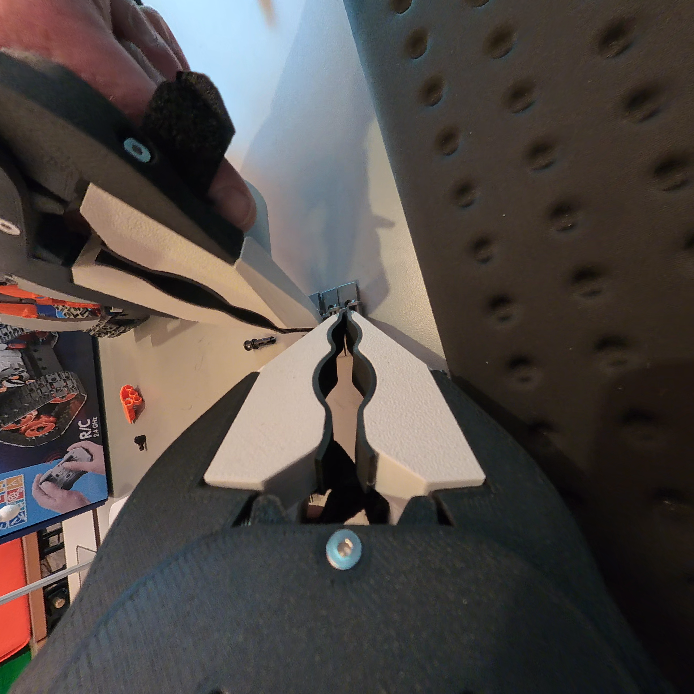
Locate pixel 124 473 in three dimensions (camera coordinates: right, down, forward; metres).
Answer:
(-0.255, 0.145, 0.333)

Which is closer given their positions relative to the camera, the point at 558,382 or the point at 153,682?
the point at 153,682

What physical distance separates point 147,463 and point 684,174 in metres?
0.407

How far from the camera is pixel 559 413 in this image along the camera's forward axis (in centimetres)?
9.2

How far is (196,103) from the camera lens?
0.275 ft

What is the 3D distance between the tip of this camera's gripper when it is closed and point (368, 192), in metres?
0.066

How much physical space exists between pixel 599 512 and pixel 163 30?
0.759 feet

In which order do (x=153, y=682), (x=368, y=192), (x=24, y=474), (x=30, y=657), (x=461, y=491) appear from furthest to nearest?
(x=30, y=657)
(x=24, y=474)
(x=368, y=192)
(x=461, y=491)
(x=153, y=682)

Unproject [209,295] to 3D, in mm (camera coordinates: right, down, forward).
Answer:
(-61, -23, 129)

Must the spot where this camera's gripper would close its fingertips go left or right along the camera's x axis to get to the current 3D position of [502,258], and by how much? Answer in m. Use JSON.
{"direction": "right", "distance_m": 0.054}

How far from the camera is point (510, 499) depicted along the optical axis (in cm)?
6.0

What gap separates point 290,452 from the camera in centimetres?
6.9

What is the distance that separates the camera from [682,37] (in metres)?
0.076

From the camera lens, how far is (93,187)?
7.6 centimetres

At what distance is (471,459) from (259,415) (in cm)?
5.5

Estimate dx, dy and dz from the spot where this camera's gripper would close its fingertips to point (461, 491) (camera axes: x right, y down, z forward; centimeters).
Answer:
(2.4, 4.6, -9.0)

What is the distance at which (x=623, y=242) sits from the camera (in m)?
0.083

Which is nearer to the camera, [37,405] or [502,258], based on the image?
[502,258]

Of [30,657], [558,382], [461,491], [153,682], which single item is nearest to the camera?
[153,682]

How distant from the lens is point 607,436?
3.39 inches

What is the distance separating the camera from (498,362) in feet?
0.335

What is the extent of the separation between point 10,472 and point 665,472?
1.591 feet

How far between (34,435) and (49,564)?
6.053 feet

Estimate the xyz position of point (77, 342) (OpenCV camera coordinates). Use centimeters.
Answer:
(-32.5, -0.5, 35.1)

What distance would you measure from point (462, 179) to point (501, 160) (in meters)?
0.013

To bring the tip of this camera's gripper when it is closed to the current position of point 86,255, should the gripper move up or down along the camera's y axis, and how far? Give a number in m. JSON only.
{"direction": "up", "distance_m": 0.018}

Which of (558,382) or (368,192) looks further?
(368,192)
